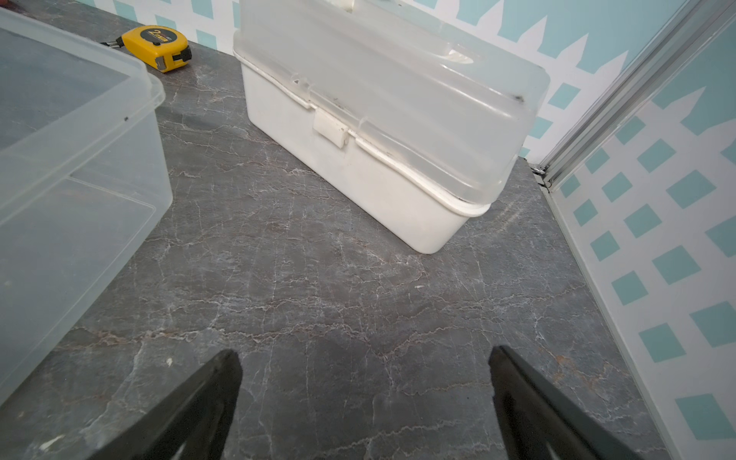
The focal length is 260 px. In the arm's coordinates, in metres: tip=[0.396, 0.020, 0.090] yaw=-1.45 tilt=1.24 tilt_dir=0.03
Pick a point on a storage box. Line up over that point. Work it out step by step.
Storage box: pixel (412, 96)
Spot straight below the gripper: (328, 413)
Offset right in the image ≈ 0.022 m
Offset up in the image ≈ 0.151 m
Image right, in the arm's axes = (cos(yaw), sin(yaw)) = (cos(-1.45), sin(-1.45)) = (0.121, -0.993)
Image up, in the arm's axes = (-sin(yaw), cos(yaw)) = (0.993, 0.121)
Move = offset right × image right + offset up × image up = 0.022 × (0.121, -0.993) + 0.151 × (0.993, 0.121) = (0.153, -0.004) m
Goal = tip + move = (0.396, 0.020) + (0.153, -0.004) = (0.549, 0.016) m
Length of the move = √(0.153² + (-0.004)²) = 0.153 m
Lined up before moving (within 0.02 m)? 0.153 ≥ 0.02, so no
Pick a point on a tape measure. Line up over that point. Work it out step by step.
Tape measure: pixel (157, 43)
Spot straight below the gripper: (328, 413)
Offset right in the image ≈ -0.239 m
Offset up in the image ≈ 0.312 m
Image right, in the arm's axes = (cos(yaw), sin(yaw)) = (cos(-1.45), sin(-1.45)) = (0.121, -0.993)
Image up, in the arm's axes = (-sin(yaw), cos(yaw)) = (0.993, 0.121)
Move = offset right × image right + offset up × image up = -0.239 × (0.121, -0.993) + 0.312 × (0.993, 0.121) = (0.281, 0.275) m
Goal = tip + move = (0.396, 0.020) + (0.281, 0.275) = (0.677, 0.295) m
Length of the move = √(0.281² + 0.275²) = 0.393 m
Lined up before moving (within 0.02 m)? 0.393 ≥ 0.02, so no
